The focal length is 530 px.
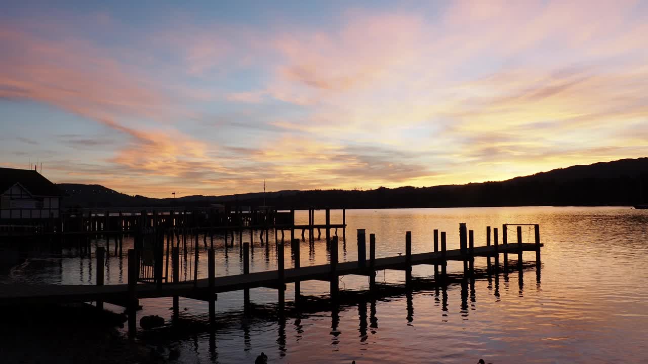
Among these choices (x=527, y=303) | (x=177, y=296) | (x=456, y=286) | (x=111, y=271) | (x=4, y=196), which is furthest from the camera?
(x=4, y=196)

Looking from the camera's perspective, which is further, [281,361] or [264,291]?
[264,291]

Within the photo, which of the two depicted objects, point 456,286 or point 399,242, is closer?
point 456,286

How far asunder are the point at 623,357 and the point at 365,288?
1446cm

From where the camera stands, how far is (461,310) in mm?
23547

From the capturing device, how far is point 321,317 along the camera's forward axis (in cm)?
2211

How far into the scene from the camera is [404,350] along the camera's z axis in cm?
1730

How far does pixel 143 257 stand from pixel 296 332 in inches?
268

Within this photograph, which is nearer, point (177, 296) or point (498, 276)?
point (177, 296)

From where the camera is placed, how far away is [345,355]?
1669 cm

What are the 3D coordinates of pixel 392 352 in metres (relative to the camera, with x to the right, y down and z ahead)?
(2.21, 5.51, 17.06)

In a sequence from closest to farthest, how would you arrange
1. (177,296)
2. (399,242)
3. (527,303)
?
(177,296), (527,303), (399,242)

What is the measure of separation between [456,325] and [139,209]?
153ft

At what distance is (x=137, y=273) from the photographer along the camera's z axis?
65.1 feet

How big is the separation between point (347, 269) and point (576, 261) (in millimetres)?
25169

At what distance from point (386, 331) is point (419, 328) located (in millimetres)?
1381

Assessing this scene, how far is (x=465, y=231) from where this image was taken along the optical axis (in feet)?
116

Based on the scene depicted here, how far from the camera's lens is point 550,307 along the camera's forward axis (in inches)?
948

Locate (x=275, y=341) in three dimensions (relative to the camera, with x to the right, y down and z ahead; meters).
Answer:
(-1.68, 5.49, 18.19)

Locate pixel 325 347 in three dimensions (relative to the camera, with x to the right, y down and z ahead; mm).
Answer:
(42, 5507, 17562)

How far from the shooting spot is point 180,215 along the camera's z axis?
194ft

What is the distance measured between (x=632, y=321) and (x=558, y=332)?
4039 mm

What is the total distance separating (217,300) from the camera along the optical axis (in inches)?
1003
